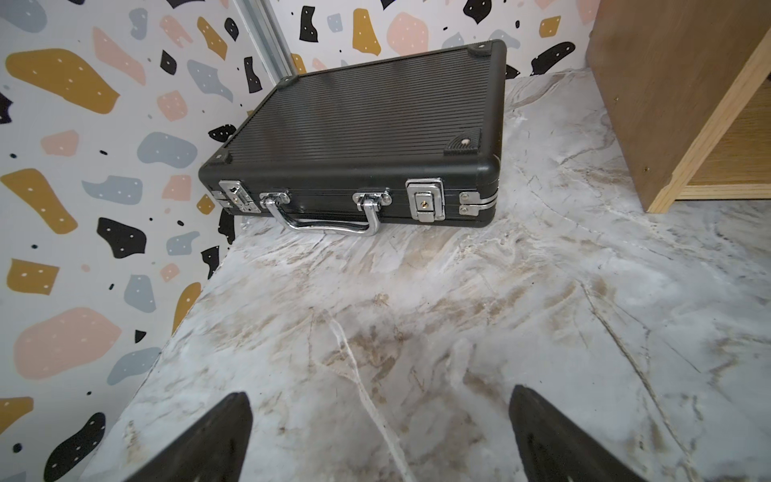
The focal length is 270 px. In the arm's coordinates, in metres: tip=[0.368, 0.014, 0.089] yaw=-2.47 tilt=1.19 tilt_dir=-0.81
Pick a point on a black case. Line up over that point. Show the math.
Black case: at (360, 127)
Where the gripper would land: (413, 440)
Gap right in the picture ≈ -0.021 m
Gap up in the picture ≈ 0.219 m
Picture right, in the arm's axes = (cos(yaw), sin(yaw)) = (cos(-2.47), sin(-2.47)) = (-0.783, -0.622)
Picture up, in the arm's axes = (-sin(yaw), cos(yaw)) = (0.622, -0.783)
Move = gap right × picture right + gap up × picture up = -0.021 × (-0.783, -0.622) + 0.219 × (0.622, -0.783) = (0.153, -0.158) m
Goal = tip + move = (0.368, 0.014) + (0.153, -0.158) = (0.521, -0.144) m
Distance to move = √(0.153² + (-0.158)²) = 0.220 m
Lined up already (within 0.02 m)? 0.220 ≥ 0.02, so no
